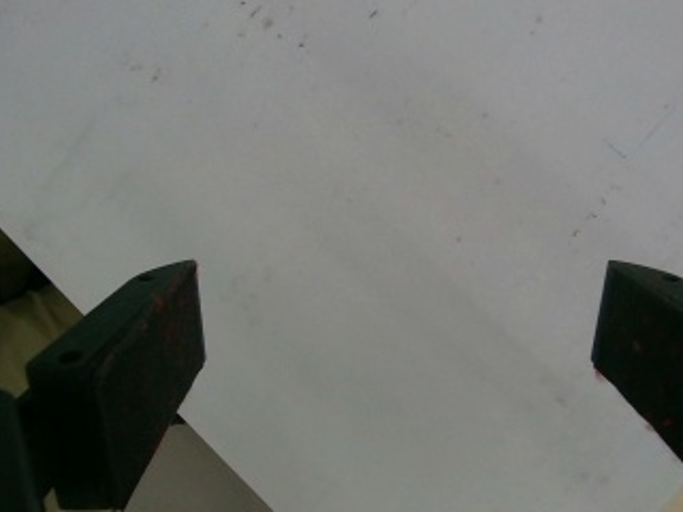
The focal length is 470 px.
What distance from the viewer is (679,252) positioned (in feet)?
0.68

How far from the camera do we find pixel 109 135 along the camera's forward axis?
0.816 ft

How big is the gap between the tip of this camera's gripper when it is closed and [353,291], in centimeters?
11.3

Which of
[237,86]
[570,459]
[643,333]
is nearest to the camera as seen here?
[643,333]

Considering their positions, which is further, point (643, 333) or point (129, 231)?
point (129, 231)

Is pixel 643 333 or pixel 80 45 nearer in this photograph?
pixel 643 333

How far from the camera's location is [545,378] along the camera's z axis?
0.689 ft

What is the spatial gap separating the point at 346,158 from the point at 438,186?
1.84 inches

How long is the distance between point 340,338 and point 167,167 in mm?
125

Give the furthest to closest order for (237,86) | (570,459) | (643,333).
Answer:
1. (237,86)
2. (570,459)
3. (643,333)

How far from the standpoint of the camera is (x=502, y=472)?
0.689 ft

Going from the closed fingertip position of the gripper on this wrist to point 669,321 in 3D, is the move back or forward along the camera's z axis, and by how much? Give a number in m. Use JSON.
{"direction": "back", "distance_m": 0.037}

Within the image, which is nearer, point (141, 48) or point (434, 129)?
point (434, 129)

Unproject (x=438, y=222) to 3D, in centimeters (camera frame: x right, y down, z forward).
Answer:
(4.6, -1.6, 22.1)

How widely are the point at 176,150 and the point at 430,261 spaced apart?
0.14 m

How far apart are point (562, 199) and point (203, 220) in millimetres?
175

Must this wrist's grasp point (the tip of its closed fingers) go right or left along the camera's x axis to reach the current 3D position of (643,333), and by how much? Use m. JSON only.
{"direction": "right", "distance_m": 0.043}

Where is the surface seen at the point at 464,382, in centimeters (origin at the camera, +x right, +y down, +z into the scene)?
(5.7, 5.9, 21.5)

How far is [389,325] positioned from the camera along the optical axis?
8.69 inches

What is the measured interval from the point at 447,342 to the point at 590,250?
3.09 inches

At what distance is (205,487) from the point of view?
300 mm

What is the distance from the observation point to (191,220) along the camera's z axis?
0.24 meters

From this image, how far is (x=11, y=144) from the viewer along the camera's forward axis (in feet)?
0.84

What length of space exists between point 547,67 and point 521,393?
15.5cm

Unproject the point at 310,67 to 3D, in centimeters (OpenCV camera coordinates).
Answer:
(-1.6, -9.6, 23.5)

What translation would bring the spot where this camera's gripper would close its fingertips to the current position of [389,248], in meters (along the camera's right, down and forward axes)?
(0.011, -0.010, 0.111)

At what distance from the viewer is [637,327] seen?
83 mm
